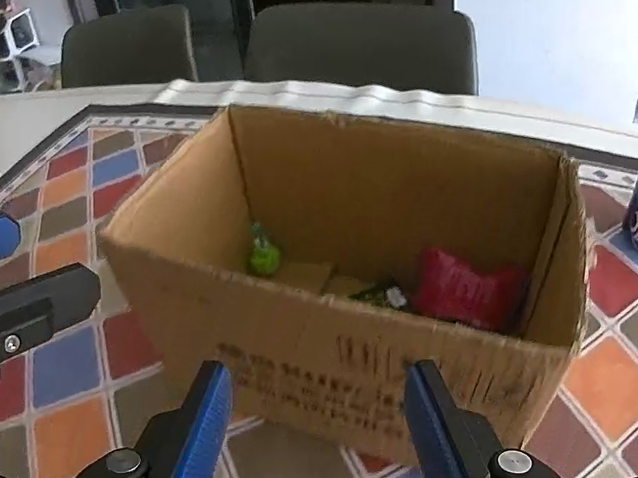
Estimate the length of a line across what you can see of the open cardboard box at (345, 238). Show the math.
Physical size: about 19.6 cm
Edges: (324, 437), (359, 119)
Size in the image = sqrt((359 - 324)^2 + (437 - 119)^2) = 320 px
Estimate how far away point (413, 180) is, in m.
0.294
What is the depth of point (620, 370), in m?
0.289
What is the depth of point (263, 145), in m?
0.324
